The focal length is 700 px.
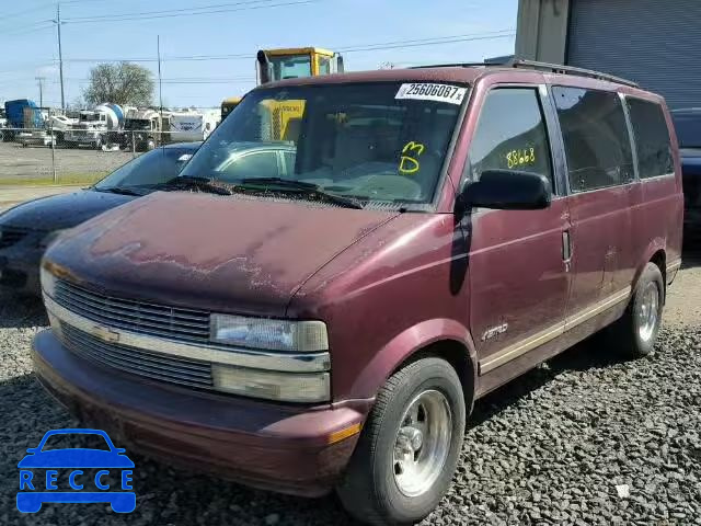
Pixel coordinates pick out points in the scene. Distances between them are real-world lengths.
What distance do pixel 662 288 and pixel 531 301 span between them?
2.48 meters

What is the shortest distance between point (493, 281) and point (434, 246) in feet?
1.70

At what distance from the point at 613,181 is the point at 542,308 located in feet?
4.38

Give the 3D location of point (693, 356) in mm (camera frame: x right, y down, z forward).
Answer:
(2669, 728, 5402)

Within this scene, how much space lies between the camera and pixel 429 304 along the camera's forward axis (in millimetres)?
3018

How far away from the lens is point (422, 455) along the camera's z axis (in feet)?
10.5

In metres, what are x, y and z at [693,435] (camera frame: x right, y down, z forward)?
(1.98, 0.99, 4.00)

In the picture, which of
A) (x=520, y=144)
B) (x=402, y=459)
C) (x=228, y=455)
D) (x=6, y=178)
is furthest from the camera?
(x=6, y=178)

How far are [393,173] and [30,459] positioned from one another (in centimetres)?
229

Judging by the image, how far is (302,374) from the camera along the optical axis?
2.56 m

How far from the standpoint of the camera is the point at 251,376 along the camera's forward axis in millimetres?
2611

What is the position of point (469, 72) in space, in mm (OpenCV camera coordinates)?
(631, -1009, 3691)

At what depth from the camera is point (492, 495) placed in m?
3.33

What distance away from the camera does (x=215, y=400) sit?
2.67m

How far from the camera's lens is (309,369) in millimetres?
2562

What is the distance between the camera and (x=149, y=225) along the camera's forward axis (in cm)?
329

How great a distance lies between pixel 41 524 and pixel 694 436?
3.46 meters

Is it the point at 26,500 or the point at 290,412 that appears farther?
the point at 26,500

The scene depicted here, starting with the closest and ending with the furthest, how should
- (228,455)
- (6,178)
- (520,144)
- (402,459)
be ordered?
(228,455) → (402,459) → (520,144) → (6,178)

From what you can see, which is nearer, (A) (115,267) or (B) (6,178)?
(A) (115,267)

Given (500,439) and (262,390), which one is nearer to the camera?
(262,390)

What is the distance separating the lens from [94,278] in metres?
2.96

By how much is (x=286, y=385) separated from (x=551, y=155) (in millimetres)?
2274
